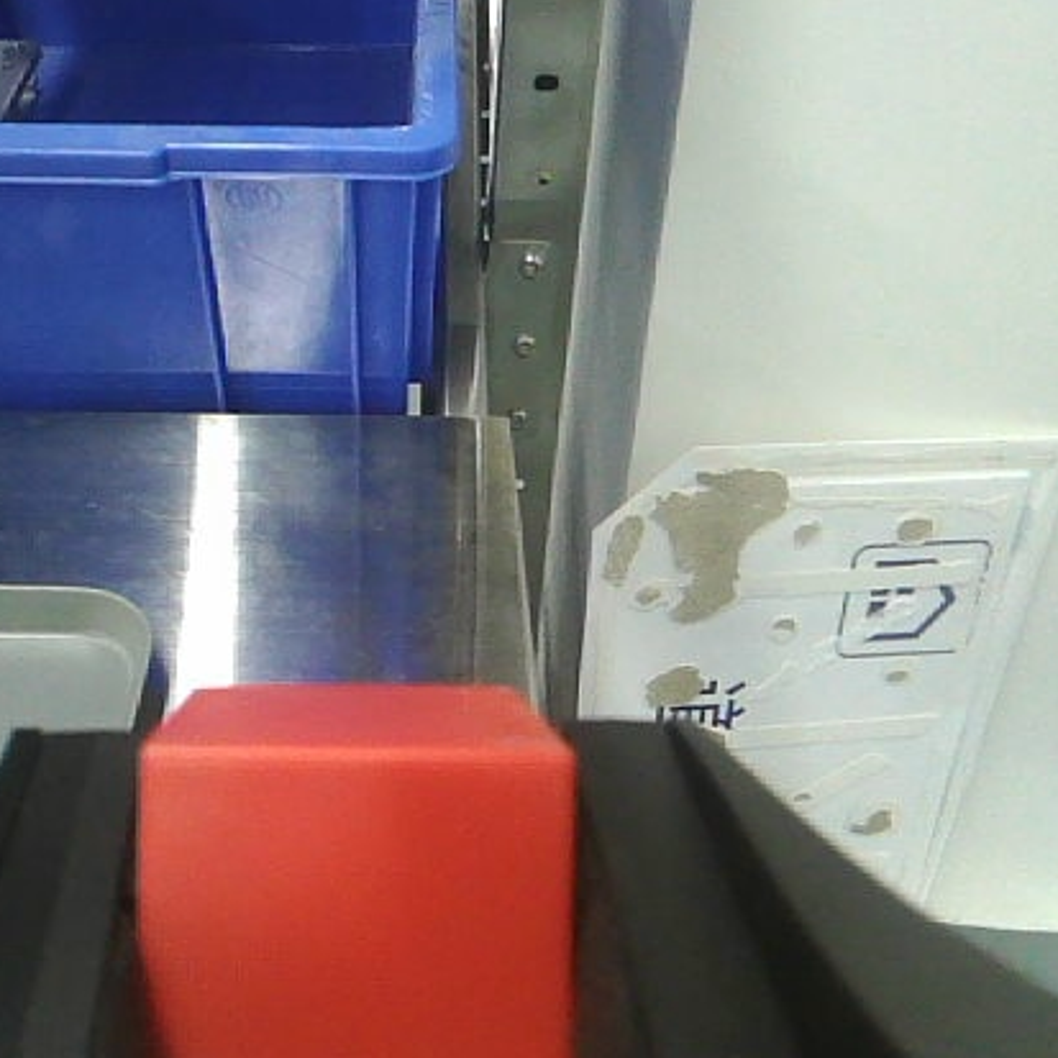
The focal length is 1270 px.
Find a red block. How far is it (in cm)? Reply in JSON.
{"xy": [357, 908], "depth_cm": 9.3}
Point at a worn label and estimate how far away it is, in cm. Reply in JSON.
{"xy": [838, 639], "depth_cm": 93.5}
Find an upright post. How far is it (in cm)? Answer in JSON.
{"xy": [544, 229], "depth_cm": 67.9}
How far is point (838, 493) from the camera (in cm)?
86.5
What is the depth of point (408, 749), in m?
0.093
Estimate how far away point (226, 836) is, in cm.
9.2
